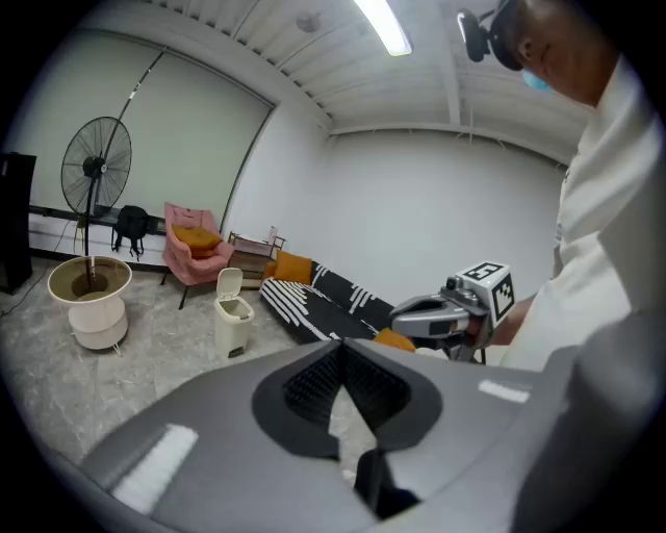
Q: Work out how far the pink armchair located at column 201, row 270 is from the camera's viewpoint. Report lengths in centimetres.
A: 117.2
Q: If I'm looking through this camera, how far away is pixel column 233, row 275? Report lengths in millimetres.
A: 1010
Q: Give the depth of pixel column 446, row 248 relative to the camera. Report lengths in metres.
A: 1.285
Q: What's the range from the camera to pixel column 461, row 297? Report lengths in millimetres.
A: 174
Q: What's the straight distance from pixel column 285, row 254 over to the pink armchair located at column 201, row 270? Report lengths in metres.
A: 0.925
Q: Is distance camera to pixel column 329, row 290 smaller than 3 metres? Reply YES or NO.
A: YES
